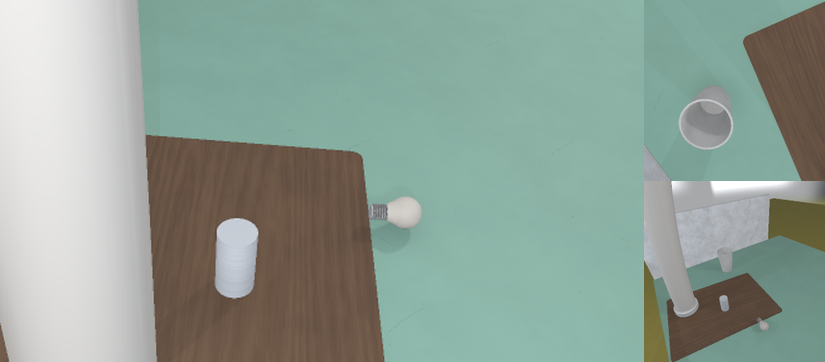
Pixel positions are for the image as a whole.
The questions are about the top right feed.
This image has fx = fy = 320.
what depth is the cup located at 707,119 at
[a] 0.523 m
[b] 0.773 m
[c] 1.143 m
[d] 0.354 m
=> [a] 0.523 m
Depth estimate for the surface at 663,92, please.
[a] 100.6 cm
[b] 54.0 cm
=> [b] 54.0 cm
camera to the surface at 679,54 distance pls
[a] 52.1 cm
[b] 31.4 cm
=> [a] 52.1 cm
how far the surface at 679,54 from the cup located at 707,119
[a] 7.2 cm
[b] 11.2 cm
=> [b] 11.2 cm
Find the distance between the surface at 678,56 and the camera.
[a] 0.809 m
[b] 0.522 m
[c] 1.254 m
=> [b] 0.522 m
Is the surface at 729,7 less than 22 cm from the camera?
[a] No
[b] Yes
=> [a] No
